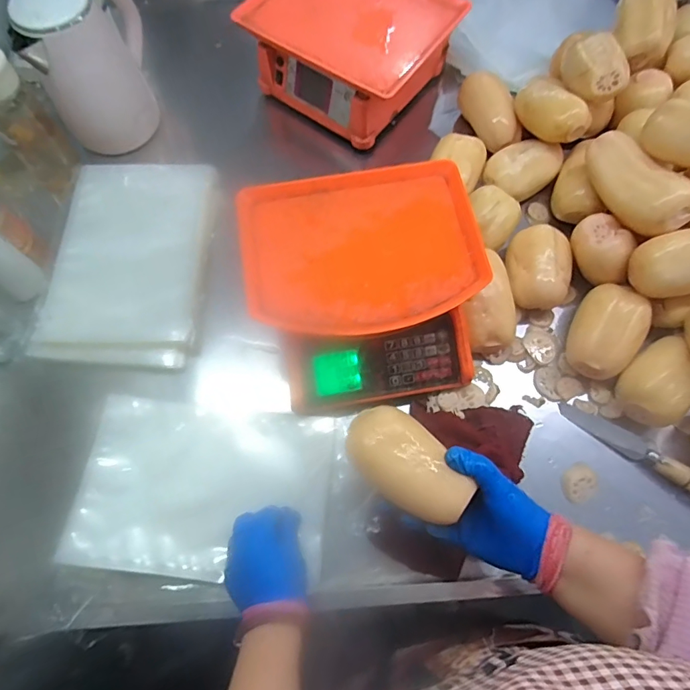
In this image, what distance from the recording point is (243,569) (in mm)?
481

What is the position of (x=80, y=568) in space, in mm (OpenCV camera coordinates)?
(-297, 251, 511)

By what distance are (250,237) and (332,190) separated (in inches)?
4.91

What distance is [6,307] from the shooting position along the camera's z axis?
0.625 metres

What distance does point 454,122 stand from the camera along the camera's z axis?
0.761 meters

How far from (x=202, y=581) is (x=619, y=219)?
67.6cm

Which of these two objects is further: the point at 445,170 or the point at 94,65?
the point at 94,65

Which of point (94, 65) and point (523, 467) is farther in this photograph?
point (94, 65)

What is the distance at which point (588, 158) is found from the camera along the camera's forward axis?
0.616 metres

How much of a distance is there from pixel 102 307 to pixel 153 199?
0.200m

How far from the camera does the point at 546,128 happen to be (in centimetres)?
65.1

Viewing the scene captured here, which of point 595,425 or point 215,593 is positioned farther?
point 595,425

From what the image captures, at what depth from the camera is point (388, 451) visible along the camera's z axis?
43.5cm

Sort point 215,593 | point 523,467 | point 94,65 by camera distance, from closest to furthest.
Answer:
point 215,593, point 523,467, point 94,65

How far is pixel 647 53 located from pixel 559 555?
2.261 ft

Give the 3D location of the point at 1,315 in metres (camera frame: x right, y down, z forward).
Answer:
(-0.467, -0.040, 0.620)

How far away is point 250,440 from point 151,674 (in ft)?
1.276

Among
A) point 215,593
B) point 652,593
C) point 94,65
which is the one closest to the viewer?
point 652,593

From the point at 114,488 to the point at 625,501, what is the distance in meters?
0.617

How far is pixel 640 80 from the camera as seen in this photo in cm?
67.3

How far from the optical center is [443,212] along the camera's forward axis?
1.869 feet

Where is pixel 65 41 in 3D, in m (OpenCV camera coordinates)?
(-0.371, -0.404, 0.606)

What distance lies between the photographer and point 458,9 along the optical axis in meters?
0.675
